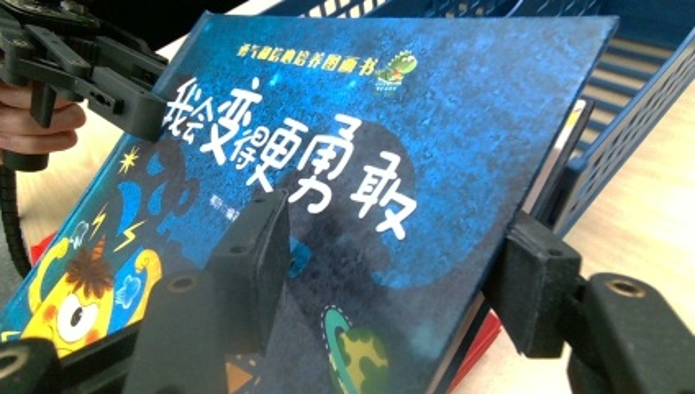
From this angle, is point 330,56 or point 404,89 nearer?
point 404,89

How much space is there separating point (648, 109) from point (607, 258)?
8.1 cm

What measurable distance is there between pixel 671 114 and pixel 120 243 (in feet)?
1.180

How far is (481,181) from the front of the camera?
0.084m

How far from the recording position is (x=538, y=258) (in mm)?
70

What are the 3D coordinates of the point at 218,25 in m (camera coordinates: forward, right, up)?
(0.209, -0.075, 0.101)

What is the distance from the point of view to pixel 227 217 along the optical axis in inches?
5.32

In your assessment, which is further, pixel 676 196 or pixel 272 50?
pixel 676 196

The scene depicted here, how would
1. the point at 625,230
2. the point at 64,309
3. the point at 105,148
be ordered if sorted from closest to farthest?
the point at 64,309
the point at 625,230
the point at 105,148

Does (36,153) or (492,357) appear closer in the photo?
(492,357)

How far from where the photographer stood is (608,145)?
0.502 ft

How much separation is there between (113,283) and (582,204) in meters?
0.245

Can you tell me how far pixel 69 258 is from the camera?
190mm

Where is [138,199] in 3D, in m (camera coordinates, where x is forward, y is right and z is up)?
(0.183, -0.107, -0.001)

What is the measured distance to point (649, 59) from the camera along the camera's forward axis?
284mm

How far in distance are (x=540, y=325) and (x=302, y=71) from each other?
12.9 centimetres

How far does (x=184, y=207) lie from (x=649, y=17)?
0.379m

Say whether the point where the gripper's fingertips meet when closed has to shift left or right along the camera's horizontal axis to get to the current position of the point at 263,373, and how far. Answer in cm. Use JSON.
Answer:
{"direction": "left", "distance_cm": 3.0}

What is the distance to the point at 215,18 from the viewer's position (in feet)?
0.703

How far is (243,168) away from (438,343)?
10.1 centimetres

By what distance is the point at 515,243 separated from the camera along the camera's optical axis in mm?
76

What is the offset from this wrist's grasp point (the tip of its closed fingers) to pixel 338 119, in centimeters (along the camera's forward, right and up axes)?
(0.9, -1.2, 3.5)

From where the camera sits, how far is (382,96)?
0.113 m

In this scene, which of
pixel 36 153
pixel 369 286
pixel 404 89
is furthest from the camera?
pixel 36 153

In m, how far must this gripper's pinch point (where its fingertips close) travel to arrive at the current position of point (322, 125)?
0.040

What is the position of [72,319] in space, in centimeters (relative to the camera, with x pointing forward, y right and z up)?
(16.6, -12.9, -5.7)

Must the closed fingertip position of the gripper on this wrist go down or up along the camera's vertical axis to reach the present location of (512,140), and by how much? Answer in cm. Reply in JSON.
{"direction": "up", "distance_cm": 2.2}
